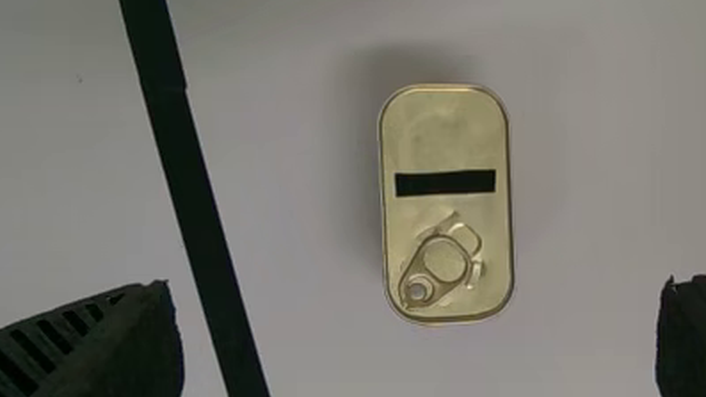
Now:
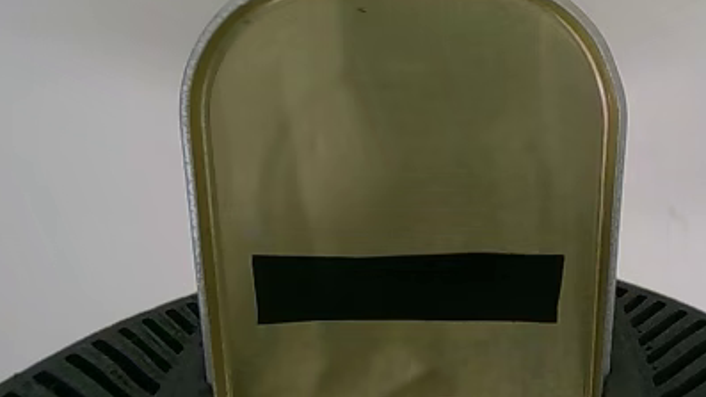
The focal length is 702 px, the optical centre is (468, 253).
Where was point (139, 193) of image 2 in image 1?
[35, 258]
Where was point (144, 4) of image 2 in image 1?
[10, 134]
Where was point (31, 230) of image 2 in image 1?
out of view
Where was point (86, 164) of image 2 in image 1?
out of view
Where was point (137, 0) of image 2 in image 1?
[4, 133]
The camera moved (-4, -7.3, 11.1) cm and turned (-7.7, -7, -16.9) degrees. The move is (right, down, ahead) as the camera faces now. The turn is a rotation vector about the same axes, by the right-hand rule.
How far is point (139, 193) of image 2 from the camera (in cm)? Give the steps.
Match in image 1: (35, 258)
Lens distortion: small
Without the rotation = (35, 258) rotated by (7.7, 7, 16.9) degrees = (167, 58)
Parallax in y = 58 - 193 = -135 px
Pixels from centre = 58 - 253 = -195 px
Depth = (focal length · move down - pixels from centre · move ahead) / parallax = (702 · (-7.3) - (-195) · 11.1) / (-135) = (-5124.6 - (-2164.5)) / (-135) = -2960.1 / (-135) = 21.9 cm
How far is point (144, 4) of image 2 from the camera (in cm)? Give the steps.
Match in image 1: (10, 134)
Lens distortion: too large to triangulate
Estimated depth ≈ 20.7 cm
